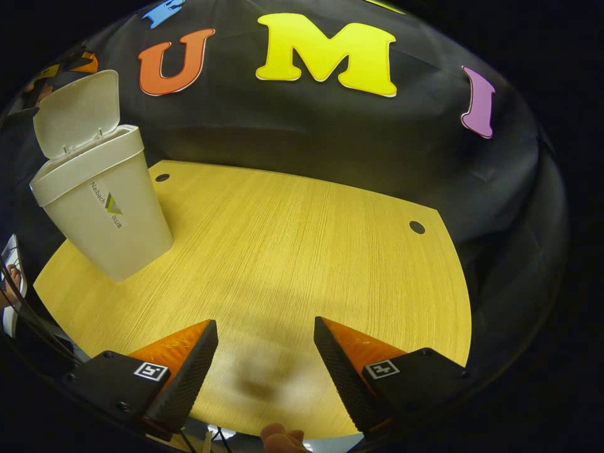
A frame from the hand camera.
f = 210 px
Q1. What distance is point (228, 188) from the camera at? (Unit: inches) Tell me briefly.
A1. The camera sees point (228, 188) at a depth of 21.2 in.

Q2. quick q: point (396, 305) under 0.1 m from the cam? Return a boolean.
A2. False

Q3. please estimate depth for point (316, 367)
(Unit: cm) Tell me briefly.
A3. Along the camera's viewing axis, point (316, 367) is 23.4 cm out.

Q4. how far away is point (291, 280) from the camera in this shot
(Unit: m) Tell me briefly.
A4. The estimated depth of point (291, 280) from the camera is 0.349 m.

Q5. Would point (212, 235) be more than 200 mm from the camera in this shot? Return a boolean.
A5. True

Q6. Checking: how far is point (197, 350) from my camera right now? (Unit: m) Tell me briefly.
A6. Point (197, 350) sits 0.086 m from the camera.

